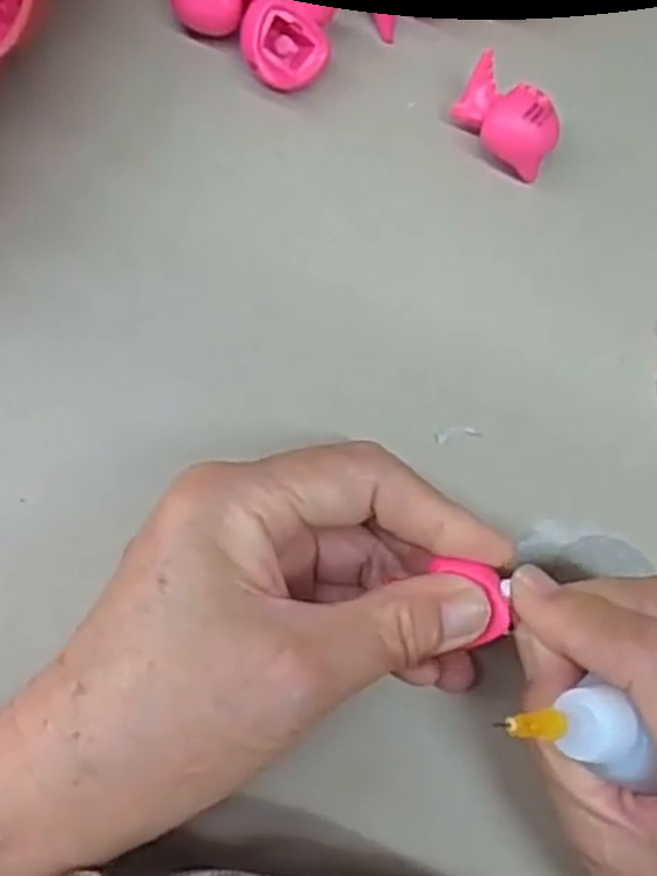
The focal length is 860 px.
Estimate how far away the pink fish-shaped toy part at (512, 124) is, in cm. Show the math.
Edges: (468, 80), (554, 149)
Real size ≈ 3.4 cm
Size in pixels = √((554 - 468)² + (149 - 80)²) = 110 px
Depth = focal length × real size / size in pixels = 860 × 3.4 / 110 = 26.6 cm
